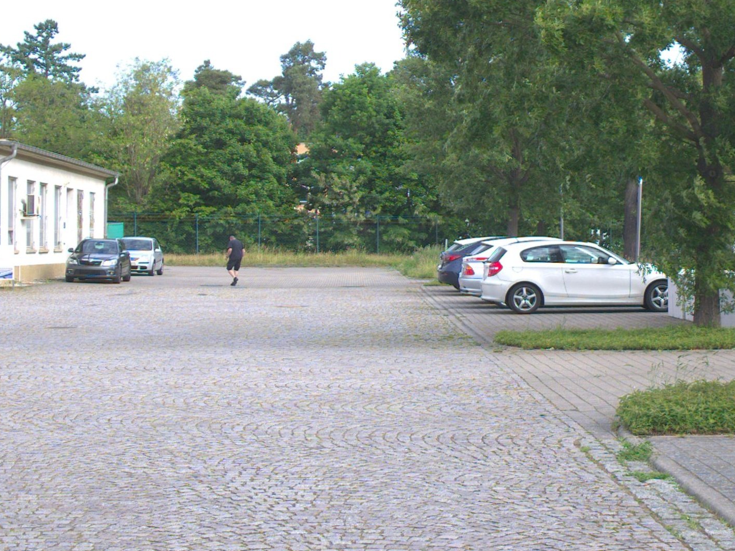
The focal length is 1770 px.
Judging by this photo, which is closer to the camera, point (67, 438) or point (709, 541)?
point (709, 541)

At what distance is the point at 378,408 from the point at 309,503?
5.43 metres

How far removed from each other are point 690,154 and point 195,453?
13.5m

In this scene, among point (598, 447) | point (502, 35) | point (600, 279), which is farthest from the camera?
point (600, 279)

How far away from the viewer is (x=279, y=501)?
10.2 metres

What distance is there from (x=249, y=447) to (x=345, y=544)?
4.00 metres

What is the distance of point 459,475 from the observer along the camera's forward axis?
11.1 metres

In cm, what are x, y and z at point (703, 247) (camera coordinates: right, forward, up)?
(450, 2374, 37)

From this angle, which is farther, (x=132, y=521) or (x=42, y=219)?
(x=42, y=219)

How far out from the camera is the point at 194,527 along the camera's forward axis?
30.3 feet

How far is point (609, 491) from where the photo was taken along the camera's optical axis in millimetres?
10506

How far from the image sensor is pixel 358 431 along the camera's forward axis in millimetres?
13695

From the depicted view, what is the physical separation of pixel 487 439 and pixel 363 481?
2268 millimetres

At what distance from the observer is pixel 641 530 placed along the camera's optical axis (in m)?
9.06

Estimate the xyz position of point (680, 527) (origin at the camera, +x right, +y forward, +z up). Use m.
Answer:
(1.62, 9.19, -1.30)

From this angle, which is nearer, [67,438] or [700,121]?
[67,438]

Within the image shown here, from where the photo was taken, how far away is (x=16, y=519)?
377 inches

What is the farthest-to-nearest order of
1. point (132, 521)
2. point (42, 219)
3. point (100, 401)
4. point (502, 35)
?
point (42, 219) > point (502, 35) > point (100, 401) > point (132, 521)

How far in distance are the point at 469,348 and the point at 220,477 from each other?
42.1 feet

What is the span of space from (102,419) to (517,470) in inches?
176

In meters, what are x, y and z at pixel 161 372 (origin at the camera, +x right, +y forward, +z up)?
(-2.24, 19.35, -1.05)

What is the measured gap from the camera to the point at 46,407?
1569 cm

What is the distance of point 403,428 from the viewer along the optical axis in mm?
13736
